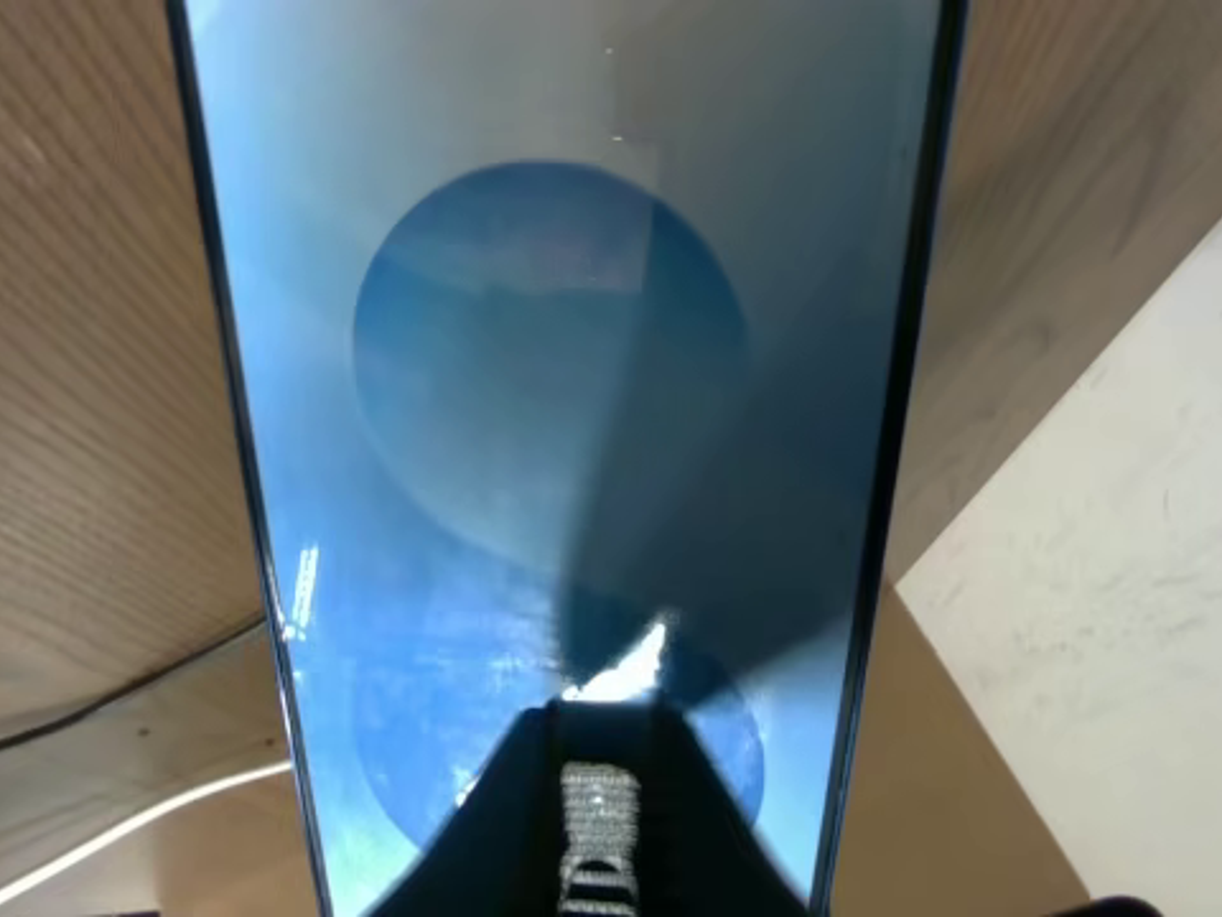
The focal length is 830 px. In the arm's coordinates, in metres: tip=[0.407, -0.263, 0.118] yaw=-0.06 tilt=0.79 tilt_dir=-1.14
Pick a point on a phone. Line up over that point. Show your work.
Phone: at (568, 207)
Spot straight below the gripper: (548, 640)
Gap right in the picture ≈ 0.019 m
Gap up in the picture ≈ 0.034 m
Picture right, in the arm's axes = (cos(yaw), sin(yaw)) = (cos(-0.06), sin(-0.06)) = (0.998, -0.060)
Picture up, in the arm's axes = (-sin(yaw), cos(yaw)) = (0.060, 0.998)
Move = gap right × picture right + gap up × picture up = 0.019 × (0.998, -0.060) + 0.034 × (0.060, 0.998) = (0.021, 0.033) m
Goal = tip + move = (0.407, -0.263) + (0.021, 0.033) = (0.428, -0.230) m
Distance to move = √(0.021² + 0.033²) = 0.039 m
Lined up to begin with (within 0.02 m)? 0.039 ≥ 0.02, so no
